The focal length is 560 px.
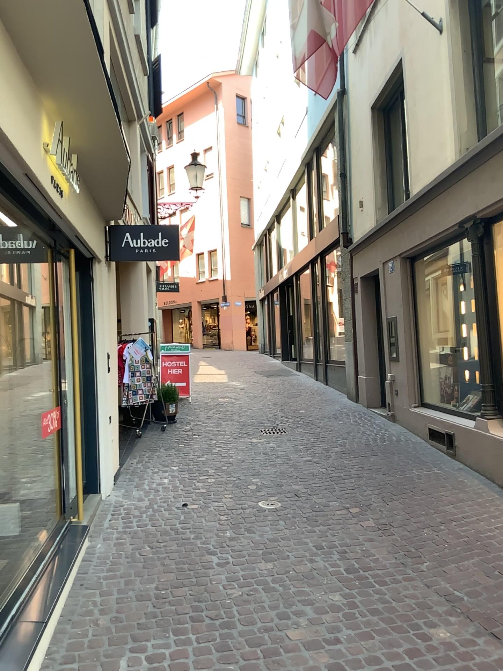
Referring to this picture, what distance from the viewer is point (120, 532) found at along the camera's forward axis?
172 inches

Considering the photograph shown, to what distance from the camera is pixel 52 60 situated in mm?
2645

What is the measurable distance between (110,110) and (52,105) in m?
0.35

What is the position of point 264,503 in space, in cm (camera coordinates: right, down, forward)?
(11, 152, 500)

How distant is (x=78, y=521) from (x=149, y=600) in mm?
1301

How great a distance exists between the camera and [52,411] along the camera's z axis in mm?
4188

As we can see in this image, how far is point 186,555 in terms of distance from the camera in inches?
155

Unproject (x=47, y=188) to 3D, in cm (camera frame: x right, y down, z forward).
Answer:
(-117, -82, 317)

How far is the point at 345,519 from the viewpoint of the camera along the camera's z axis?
182 inches

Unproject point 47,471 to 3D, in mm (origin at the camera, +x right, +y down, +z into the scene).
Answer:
(-1589, 1069, 4324)

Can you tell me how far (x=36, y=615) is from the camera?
2.78 metres

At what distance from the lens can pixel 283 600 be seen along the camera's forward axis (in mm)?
3328

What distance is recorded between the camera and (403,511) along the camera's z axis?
15.7ft

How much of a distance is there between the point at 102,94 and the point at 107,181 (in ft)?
4.70

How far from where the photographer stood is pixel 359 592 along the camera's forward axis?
3.44 meters

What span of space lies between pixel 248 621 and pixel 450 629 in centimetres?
110
